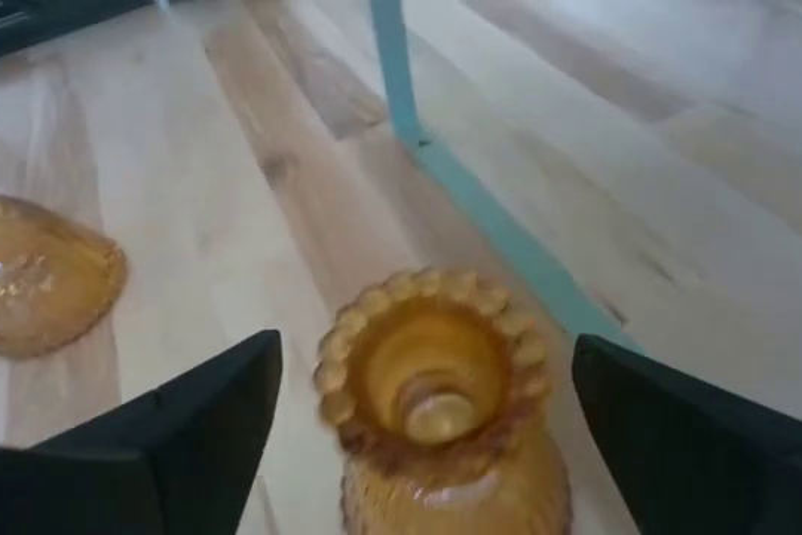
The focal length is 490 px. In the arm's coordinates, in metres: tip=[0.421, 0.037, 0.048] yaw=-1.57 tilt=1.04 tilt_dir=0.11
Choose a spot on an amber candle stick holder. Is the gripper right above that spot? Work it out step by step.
Amber candle stick holder: pixel (440, 349)
Going straight down, the gripper lands at: (430, 353)
Offset right in the image ≈ 0.003 m
Offset up in the image ≈ -0.010 m
Image right, in the arm's axes = (cos(yaw), sin(yaw)) = (cos(-1.57), sin(-1.57)) = (0.001, -1.000)
Image up, in the arm's axes = (-sin(yaw), cos(yaw)) = (1.000, 0.001)
Move = offset right * image right + offset up * image up = 0.003 * (0.001, -1.000) + (-0.010) * (1.000, 0.001) = (-0.010, -0.003) m
Target = tip + move = (0.421, 0.037) + (-0.010, -0.003) = (0.411, 0.034) m
Distance to move = sqrt((-0.010)^2 + (-0.003)^2) = 0.010 m
Lined up (within 0.02 m)? 0.010 < 0.02, so yes
